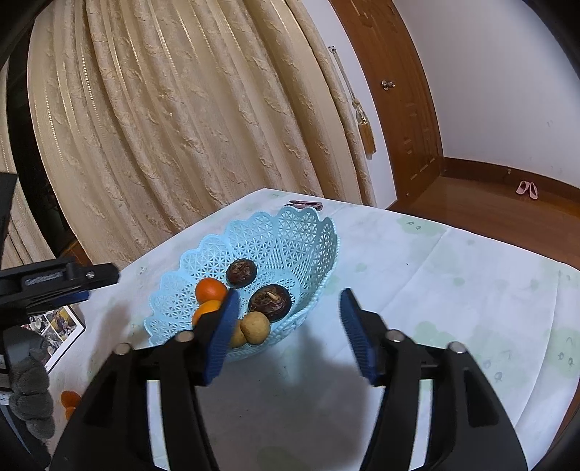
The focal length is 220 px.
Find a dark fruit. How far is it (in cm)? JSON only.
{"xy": [272, 300], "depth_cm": 19.3}
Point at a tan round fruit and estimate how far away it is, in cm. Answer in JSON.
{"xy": [254, 326], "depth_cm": 16.8}
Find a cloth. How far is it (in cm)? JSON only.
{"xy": [297, 404], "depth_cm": 12.5}
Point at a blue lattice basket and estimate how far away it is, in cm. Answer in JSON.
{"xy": [293, 247], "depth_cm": 26.8}
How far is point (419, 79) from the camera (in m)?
1.341
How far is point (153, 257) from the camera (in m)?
0.463
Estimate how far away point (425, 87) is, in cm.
140.5
